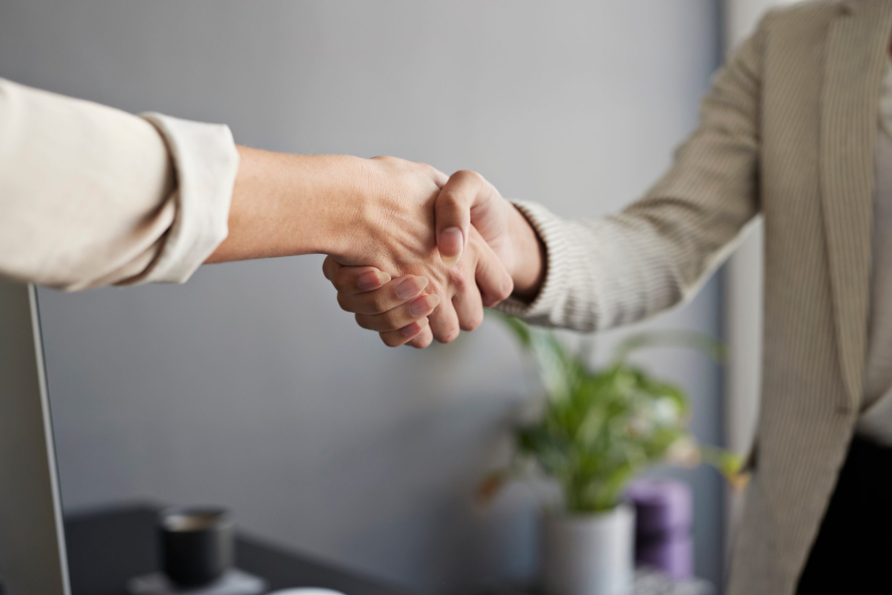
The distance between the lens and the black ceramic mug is 1.34 metres.
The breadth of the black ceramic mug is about 0.08 metres.
